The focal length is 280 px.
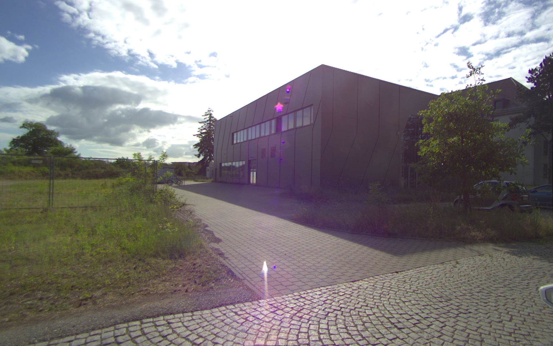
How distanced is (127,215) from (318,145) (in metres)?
17.4

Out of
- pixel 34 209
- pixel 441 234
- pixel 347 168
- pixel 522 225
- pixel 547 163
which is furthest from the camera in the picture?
pixel 547 163

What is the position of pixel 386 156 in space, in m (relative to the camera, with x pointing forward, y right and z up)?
(26.85, 10.17, 1.67)

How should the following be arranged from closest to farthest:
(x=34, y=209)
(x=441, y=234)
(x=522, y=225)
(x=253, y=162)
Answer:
1. (x=441, y=234)
2. (x=522, y=225)
3. (x=34, y=209)
4. (x=253, y=162)

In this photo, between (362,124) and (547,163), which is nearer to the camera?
(362,124)

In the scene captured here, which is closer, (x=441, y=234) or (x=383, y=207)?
(x=441, y=234)

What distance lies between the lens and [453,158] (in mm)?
10131

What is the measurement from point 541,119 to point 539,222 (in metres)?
39.6

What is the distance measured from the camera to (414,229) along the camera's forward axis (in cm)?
781

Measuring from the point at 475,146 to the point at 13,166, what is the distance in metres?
58.9

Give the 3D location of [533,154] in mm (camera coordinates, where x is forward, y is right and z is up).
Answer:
(42735, 38448, 2994)

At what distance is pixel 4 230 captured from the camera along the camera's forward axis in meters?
6.35

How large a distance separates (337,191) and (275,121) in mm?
16323

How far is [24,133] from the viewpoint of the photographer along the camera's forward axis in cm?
6790

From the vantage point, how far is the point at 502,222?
801cm

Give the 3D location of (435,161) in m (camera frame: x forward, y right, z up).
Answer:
(11.44, 6.34, 0.52)

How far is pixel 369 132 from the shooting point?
2577cm

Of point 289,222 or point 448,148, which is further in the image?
point 448,148

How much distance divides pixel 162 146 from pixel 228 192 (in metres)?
4.75

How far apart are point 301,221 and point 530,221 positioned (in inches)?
265

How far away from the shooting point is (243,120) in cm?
3695

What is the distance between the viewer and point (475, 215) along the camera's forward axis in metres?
8.53

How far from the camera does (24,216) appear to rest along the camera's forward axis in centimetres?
751
